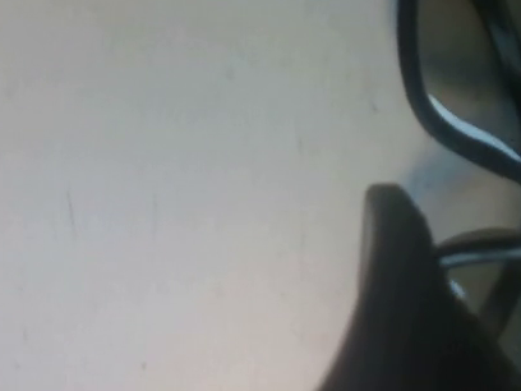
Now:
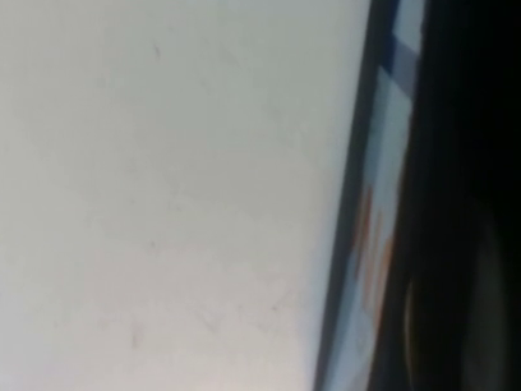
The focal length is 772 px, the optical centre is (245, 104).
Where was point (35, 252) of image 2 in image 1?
out of view
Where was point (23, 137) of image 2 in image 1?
out of view
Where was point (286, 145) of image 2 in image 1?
out of view
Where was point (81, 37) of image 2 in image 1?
out of view
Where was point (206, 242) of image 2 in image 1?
out of view
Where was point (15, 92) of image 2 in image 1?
out of view
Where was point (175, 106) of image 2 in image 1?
out of view
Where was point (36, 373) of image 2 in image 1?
out of view
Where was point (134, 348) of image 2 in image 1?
out of view
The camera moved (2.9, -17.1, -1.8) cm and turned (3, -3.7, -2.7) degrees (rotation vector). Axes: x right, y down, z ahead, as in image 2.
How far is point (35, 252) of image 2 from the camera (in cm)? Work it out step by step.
Match in image 1: out of view, so can't triangulate
Estimated depth ≈ 17.2 cm
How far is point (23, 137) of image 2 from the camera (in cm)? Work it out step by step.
Match in image 1: out of view, so can't triangulate
Estimated depth ≈ 16.6 cm
